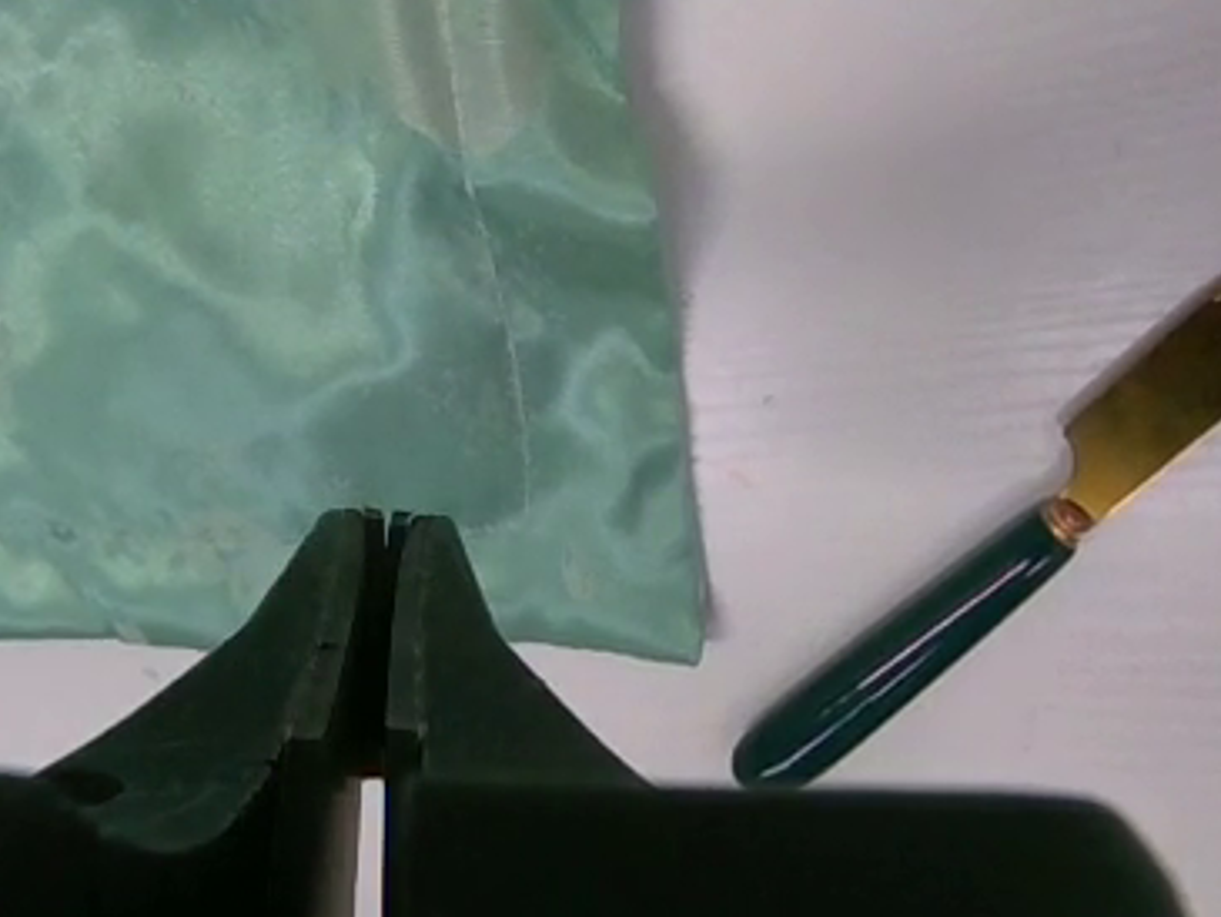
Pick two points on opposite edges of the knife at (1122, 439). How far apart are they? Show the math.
Physical size ≈ 1.7 cm
Edges: (1087, 399), (1154, 475)
Size in the image = √((1154 − 1087)² + (475 − 399)²) = 101 px
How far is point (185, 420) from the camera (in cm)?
26.6
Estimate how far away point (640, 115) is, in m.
0.216
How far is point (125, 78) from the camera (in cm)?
23.7
